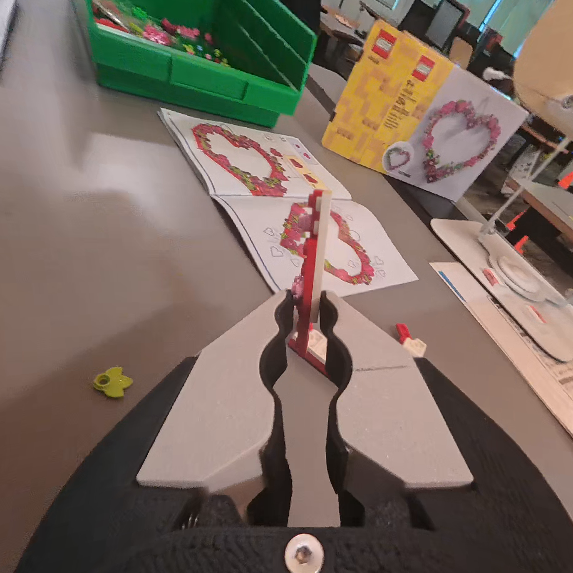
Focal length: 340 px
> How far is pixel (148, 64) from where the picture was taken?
33.2 cm or so.
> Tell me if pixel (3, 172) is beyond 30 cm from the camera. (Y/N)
N
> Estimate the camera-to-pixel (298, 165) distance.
The camera is 39.8 cm from pixel (298, 165).
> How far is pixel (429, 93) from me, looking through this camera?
It's about 42.3 cm away.
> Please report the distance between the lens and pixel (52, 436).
13.4 cm.
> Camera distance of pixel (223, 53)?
That's 55.0 cm.
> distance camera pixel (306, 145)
It's about 45.2 cm away.
